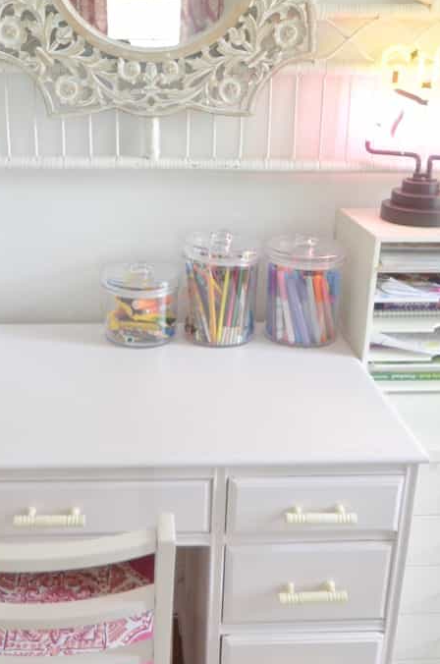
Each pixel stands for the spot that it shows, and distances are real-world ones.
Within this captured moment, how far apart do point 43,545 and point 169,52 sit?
3.43ft

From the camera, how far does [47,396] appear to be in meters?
1.45

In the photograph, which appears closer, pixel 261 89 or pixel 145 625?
pixel 145 625

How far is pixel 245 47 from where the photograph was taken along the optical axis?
1630mm

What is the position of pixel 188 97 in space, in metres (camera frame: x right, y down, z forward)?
(-0.07, -0.50, 1.66)

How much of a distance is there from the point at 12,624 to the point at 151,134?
1048 mm

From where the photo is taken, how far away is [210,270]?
1638 millimetres

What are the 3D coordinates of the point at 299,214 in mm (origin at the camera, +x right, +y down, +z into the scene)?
(179, -273, 1834)

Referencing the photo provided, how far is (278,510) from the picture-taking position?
134cm

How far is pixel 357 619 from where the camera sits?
1.44m

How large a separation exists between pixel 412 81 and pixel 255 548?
0.98 m

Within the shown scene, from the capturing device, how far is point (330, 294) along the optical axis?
170 cm

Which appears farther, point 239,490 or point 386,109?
point 386,109

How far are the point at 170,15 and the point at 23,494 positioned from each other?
99 cm

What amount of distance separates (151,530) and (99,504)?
0.92ft

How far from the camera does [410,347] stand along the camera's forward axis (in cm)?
169

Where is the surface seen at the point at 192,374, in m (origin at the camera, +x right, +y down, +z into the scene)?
(-0.06, 0.08, 1.56)

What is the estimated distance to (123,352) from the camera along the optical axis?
1.65 meters

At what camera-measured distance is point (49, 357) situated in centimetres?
161

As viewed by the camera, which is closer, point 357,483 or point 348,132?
point 357,483

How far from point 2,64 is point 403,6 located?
2.77 ft
